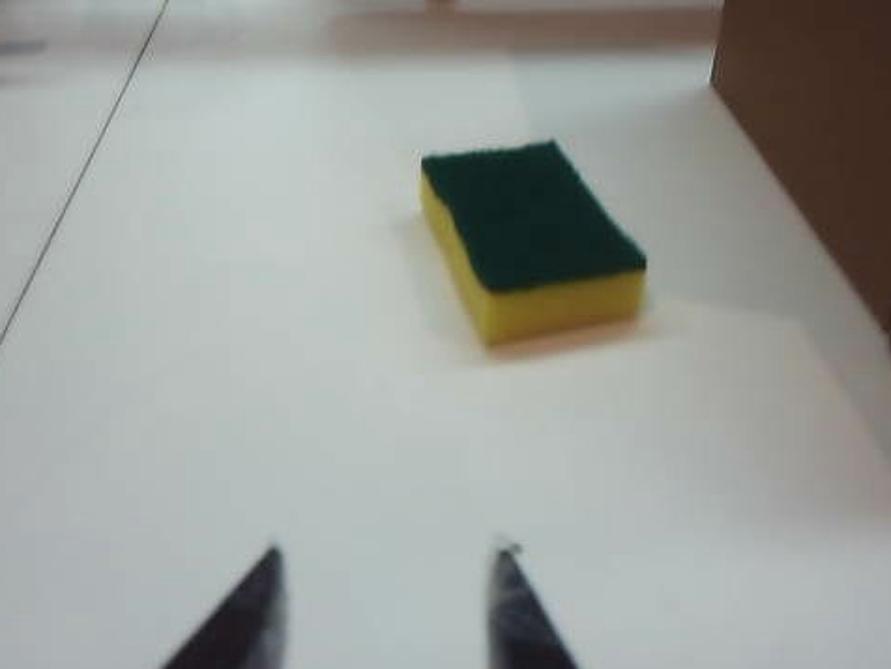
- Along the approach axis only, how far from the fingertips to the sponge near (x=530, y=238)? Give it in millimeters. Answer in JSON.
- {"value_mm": 243}
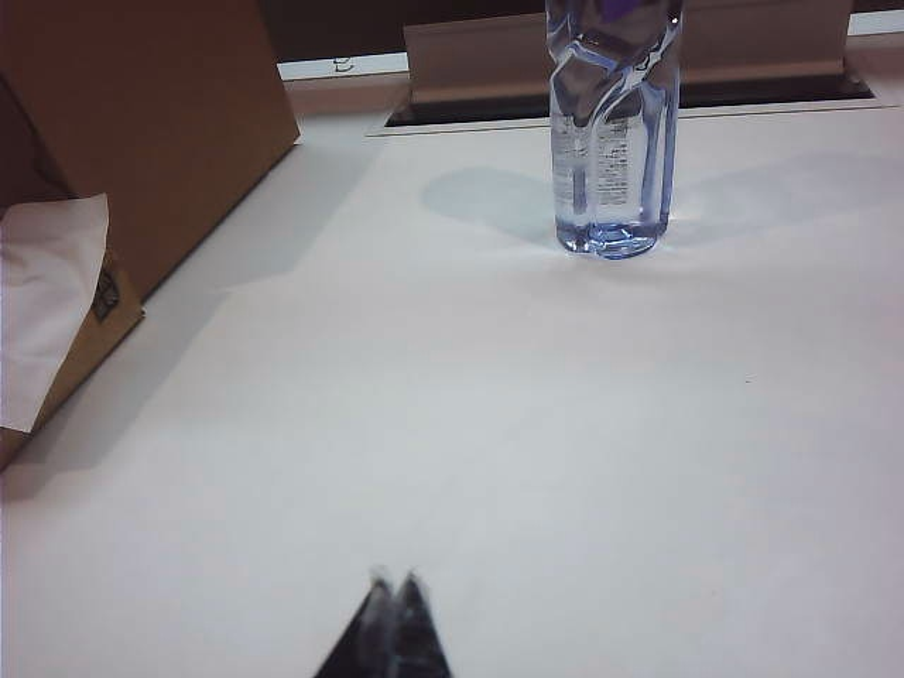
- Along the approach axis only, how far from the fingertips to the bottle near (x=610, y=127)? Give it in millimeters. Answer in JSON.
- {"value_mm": 253}
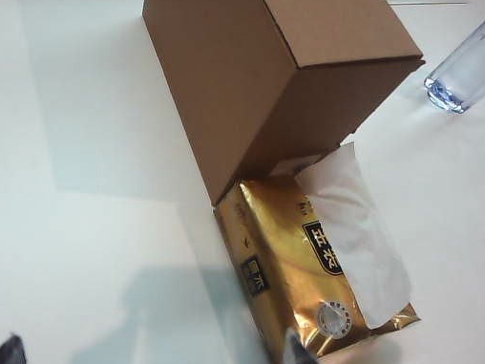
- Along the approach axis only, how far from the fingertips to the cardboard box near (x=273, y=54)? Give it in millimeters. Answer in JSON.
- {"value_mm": 187}
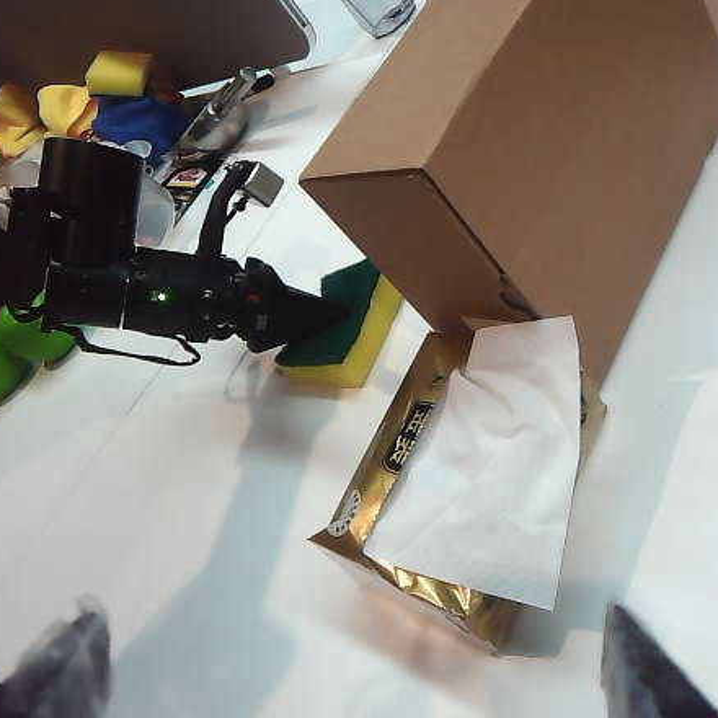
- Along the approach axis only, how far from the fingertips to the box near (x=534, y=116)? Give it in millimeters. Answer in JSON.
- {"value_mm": 279}
